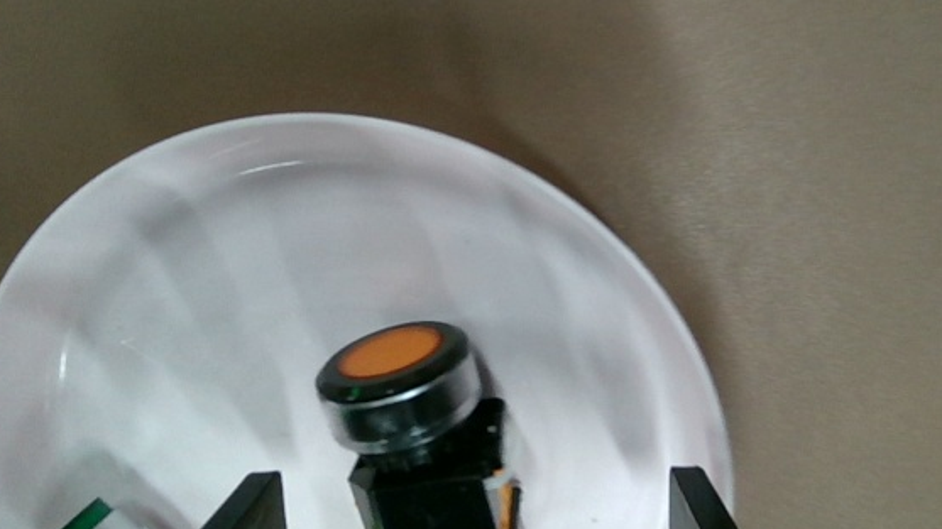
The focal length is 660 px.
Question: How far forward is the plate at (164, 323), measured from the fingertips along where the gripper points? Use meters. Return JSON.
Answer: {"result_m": 0.006}

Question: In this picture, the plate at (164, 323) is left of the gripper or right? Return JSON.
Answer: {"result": "left"}

